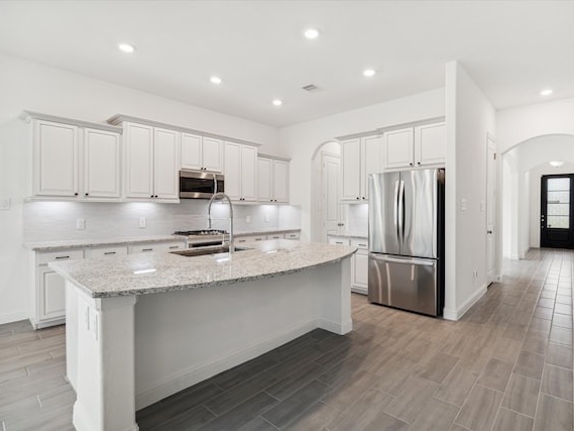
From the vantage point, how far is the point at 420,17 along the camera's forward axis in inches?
108

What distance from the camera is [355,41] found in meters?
3.16

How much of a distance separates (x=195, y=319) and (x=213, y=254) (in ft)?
2.16

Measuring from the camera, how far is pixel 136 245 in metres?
4.06

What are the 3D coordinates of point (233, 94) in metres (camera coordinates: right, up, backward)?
(-0.81, 1.84, -4.72)

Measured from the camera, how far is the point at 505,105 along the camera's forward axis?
5038mm

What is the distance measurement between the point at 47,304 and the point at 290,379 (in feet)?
9.44

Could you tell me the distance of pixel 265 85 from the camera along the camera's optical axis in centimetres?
436

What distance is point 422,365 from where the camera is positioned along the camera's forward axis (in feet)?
8.35

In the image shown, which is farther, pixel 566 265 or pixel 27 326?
pixel 566 265

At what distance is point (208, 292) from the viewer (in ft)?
7.61

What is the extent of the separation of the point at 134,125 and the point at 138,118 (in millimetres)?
113

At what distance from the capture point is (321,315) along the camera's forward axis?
3298 millimetres

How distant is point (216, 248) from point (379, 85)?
126 inches

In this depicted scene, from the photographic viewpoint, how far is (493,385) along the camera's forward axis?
7.35 ft

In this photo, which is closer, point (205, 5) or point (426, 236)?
point (205, 5)

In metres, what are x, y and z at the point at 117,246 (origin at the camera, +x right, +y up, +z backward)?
(-2.08, -0.39, -3.90)

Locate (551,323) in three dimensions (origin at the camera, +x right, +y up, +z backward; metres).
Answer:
(3.08, -1.26, -3.43)

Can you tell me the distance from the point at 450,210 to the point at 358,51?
6.99ft

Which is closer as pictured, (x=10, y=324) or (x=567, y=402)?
(x=567, y=402)

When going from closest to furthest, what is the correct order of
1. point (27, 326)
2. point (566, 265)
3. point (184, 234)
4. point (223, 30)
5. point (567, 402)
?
1. point (567, 402)
2. point (223, 30)
3. point (27, 326)
4. point (184, 234)
5. point (566, 265)

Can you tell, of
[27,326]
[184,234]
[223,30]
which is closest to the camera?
[223,30]

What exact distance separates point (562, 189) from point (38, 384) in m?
13.0
